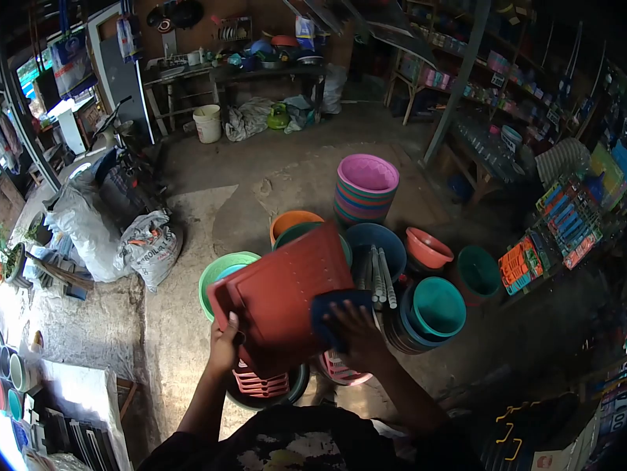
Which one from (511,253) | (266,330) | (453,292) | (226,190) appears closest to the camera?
(266,330)

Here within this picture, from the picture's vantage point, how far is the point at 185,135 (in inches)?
90.70

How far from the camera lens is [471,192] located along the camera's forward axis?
1931mm

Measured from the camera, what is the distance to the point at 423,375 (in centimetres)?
127.7

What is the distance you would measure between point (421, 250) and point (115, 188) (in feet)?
6.991

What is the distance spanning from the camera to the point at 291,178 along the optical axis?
6.952 ft

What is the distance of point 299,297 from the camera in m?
0.490

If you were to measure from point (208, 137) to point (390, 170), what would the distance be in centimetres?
186.1

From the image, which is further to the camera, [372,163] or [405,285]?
[372,163]

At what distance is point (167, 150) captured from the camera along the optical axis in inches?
87.07

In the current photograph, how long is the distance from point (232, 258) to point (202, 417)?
3.069ft

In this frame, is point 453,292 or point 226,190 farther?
point 226,190

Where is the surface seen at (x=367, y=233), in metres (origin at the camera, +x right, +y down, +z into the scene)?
(0.325, -0.014, 1.447)

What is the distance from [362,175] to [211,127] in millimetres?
1667

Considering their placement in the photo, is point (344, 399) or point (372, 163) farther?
point (372, 163)

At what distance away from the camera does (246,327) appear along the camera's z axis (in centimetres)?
46.1

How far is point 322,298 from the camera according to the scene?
50.6cm

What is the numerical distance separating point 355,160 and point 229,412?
1811mm

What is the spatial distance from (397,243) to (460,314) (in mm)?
555

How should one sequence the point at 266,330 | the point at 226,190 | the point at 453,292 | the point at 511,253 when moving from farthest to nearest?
1. the point at 226,190
2. the point at 511,253
3. the point at 453,292
4. the point at 266,330

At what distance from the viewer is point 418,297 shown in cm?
111.7

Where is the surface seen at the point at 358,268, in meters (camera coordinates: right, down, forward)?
(0.239, 0.174, 1.255)

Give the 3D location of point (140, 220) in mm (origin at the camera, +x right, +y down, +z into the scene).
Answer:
(-1203, -109, 1372)
